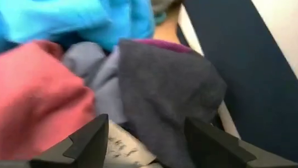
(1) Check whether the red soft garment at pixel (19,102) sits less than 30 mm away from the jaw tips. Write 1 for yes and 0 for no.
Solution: 0
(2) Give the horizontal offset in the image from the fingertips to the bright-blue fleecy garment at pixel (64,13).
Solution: Left 5 cm.
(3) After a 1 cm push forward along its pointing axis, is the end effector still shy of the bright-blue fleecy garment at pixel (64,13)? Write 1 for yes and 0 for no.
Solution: 1
